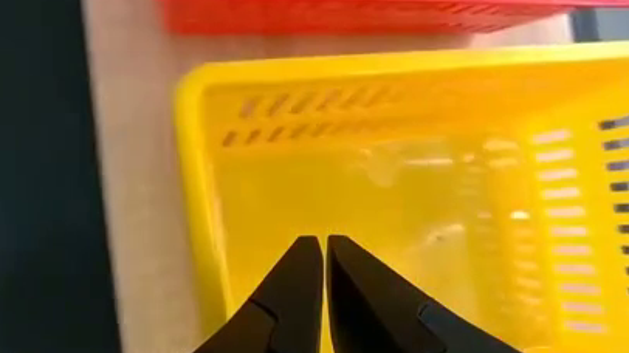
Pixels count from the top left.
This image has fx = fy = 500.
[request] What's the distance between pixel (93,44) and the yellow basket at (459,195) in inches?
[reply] 5.7 inches
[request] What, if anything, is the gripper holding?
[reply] The gripper isn't holding anything.
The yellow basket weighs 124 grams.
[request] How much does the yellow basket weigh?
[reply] 124 grams
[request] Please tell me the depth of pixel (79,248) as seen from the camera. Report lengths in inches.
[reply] 7.1 inches
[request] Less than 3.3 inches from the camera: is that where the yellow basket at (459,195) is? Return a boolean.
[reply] False
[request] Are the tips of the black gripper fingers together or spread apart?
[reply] Together
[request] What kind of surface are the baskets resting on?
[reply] They are on a pale, beige or light wood-coloured surface.
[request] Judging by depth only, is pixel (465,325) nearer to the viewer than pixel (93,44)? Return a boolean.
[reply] True
